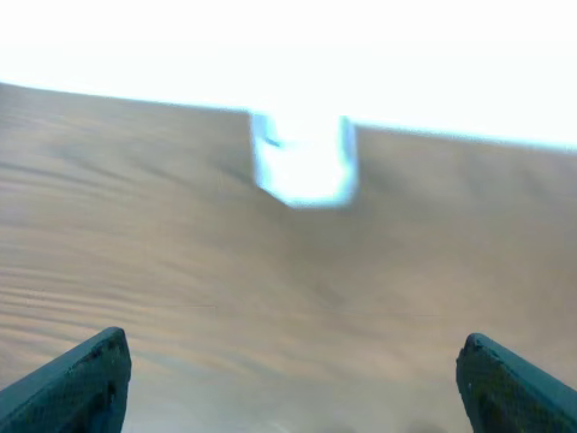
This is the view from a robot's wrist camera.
Q1. The point at (338, 249) vs the point at (523, 149): is the first one nearer the camera?
A1. Yes.

Q2. How far is the point at (123, 52) from me, looking through this camera? (in cm)
A2. The estimated depth of the point at (123, 52) from the camera is 47.1 cm.

Q3. Camera-to-point at (158, 104) range? (in cm)
A3. The point at (158, 104) sits 54.1 cm from the camera.

Q4. What's the depth to the point at (166, 261)? (in cm)
A4. The camera sees the point at (166, 261) at a depth of 44.5 cm.

Q5. From the camera, how far is the point at (35, 135)? (in cm)
A5. The range from the camera to the point at (35, 135) is 50.1 cm.

Q6. Judging from the image, how far is the point at (523, 149) from the point at (166, 261)? (in cm)
A6. The point at (523, 149) and the point at (166, 261) sit about 52.6 cm from each other.

